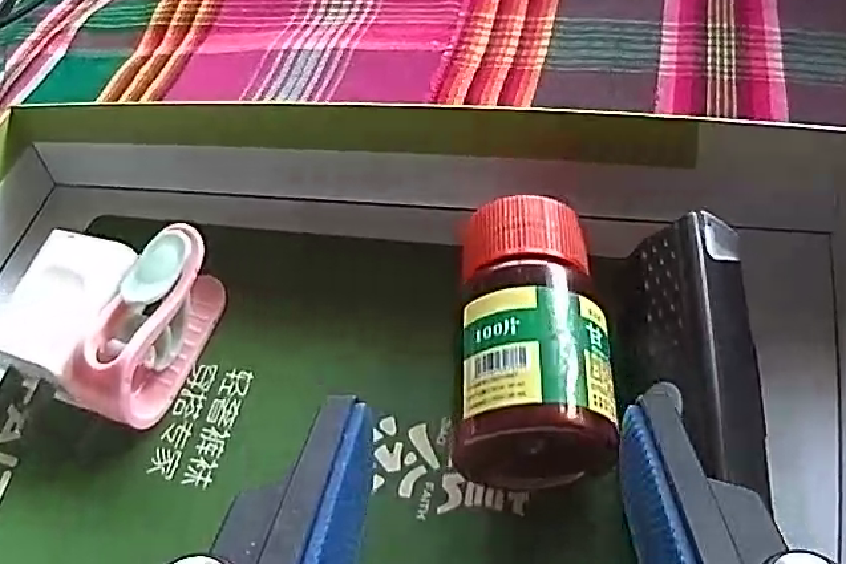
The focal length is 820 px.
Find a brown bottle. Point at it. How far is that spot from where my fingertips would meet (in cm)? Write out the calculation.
Where the fingertips would meet: pixel (495, 440), depth: about 12.9 cm
Brown bottle: pixel (534, 352), depth: about 14.7 cm
Forward = object depth - fingertip depth = 14.7 - 12.9 = 1.8 cm
Right of the fingertips: about 0.7 cm
Down from the fingertips: about -1.2 cm
Straight-line distance = sqrt(forward^2 + right^2 + down^2) = sqrt(1.8^2 + 0.7^2 + (-1.2)^2) = 2.3 cm
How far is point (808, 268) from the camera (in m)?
0.186
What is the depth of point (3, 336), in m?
0.179
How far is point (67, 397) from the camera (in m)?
0.181
